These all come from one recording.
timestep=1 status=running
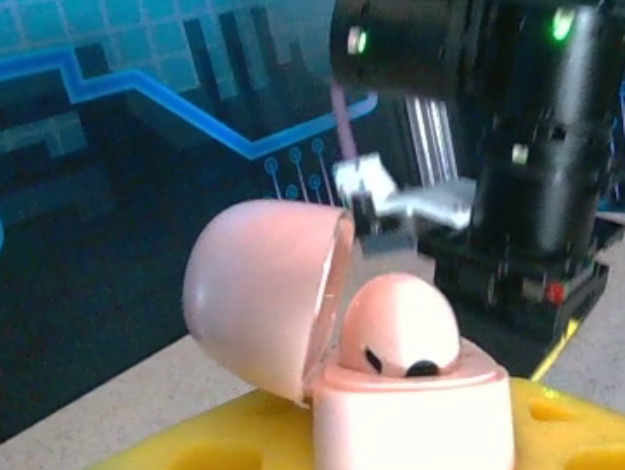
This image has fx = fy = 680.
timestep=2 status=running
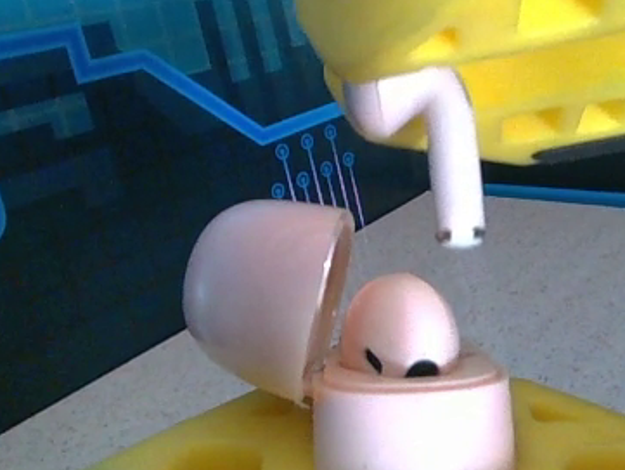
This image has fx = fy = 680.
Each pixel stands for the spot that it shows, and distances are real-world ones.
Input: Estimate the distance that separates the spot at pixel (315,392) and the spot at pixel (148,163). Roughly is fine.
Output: About 24 inches
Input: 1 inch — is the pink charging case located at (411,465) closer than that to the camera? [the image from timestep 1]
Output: No
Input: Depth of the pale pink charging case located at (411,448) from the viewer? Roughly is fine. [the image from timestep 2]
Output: About 2 inches
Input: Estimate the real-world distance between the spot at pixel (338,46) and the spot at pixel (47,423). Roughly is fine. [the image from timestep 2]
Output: About 22 inches
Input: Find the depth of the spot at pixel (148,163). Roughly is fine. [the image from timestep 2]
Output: About 25 inches
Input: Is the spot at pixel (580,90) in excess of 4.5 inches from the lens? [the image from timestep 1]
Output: Yes
